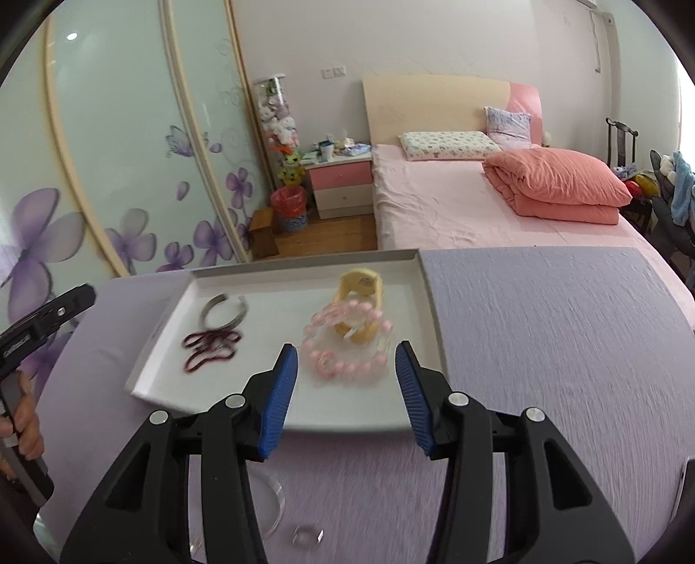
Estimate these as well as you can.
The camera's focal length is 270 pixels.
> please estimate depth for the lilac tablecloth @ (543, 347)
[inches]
approximately 8.5 in
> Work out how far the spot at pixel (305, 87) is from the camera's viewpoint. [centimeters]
approximately 164.4 cm
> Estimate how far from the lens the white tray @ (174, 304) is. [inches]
approximately 12.3 in
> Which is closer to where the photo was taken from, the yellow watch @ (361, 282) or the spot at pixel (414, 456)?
the spot at pixel (414, 456)
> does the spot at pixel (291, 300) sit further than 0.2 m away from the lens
yep
